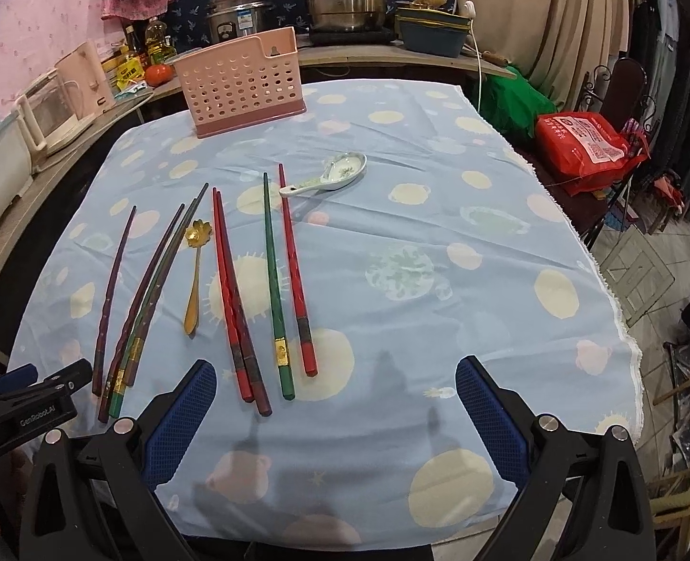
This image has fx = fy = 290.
In this picture, how far from the camera is the white ceramic spoon?
Answer: ~11.5 inches
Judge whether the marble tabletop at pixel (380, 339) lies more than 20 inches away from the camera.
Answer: Marble tabletop not visible
Is the green chopstick at pixel (275, 294) more remote from the camera than the surface at (489, 465)?
Answer: Yes
At which pixel can you see a red chopstick, and how far away, in inches?
Answer: (295, 275), 8.6 inches
